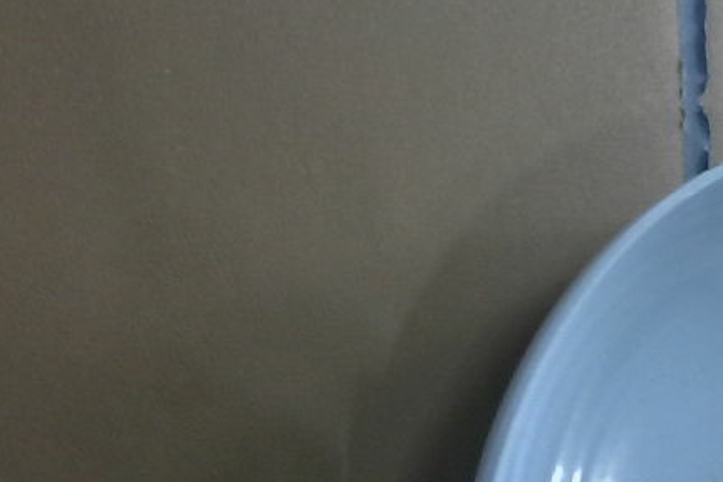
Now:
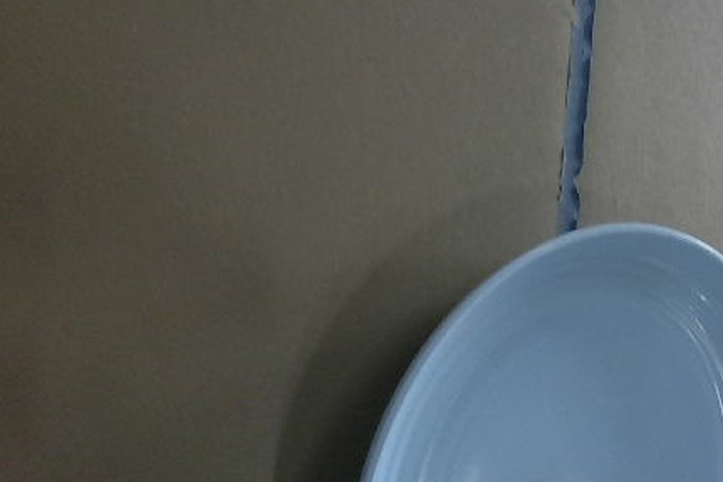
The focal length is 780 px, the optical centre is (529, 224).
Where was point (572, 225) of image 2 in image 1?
[704, 159]
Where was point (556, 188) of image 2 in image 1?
[676, 113]
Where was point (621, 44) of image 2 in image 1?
out of view
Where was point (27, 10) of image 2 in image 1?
out of view
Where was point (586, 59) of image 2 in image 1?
out of view
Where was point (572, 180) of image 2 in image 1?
[697, 100]
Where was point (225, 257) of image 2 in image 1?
[252, 262]
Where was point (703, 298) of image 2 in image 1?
out of view
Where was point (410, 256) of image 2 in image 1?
[497, 227]
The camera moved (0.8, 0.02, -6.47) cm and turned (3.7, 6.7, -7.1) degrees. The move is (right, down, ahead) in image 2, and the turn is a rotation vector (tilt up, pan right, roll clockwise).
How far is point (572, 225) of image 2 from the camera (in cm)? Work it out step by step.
In image 1: (704, 159)
Lens distortion: small
With the camera's turn undone = (704, 159) rotated by (-3.7, -6.7, 7.1) degrees = (614, 226)
Shift in x = 614 - 572 = 42 px
Pixels from centre = 614 - 529 = 85 px
Depth = (focal length × move right - pixels from centre × move ahead) / shift = (780 × 0.8 - 85 × (-6.47)) / 42 = (624 - (-549.95)) / 42 = 1173.95 / 42 = 28.0 cm
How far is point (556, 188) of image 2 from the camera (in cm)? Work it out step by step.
In image 1: (676, 113)
Lens distortion: small
With the camera's turn undone = (676, 113) rotated by (-3.7, -6.7, 7.1) degrees = (592, 178)
Shift in x = 592 - 556 = 36 px
Pixels from centre = 592 - 529 = 63 px
Depth = (focal length × move right - pixels from centre × move ahead) / shift = (780 × 0.8 - 63 × (-6.47)) / 36 = (624 - (-407.61)) / 36 = 1031.61 / 36 = 28.7 cm
